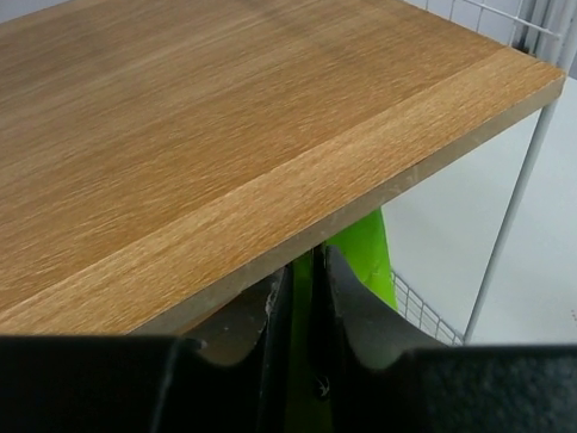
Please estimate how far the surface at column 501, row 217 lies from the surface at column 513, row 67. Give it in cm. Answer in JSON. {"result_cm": 31.4}
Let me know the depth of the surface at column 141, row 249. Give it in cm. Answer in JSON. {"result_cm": 10.9}
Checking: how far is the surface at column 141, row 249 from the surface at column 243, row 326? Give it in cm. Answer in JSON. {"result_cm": 3.7}
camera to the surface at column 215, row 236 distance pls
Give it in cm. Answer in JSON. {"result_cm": 10.9}
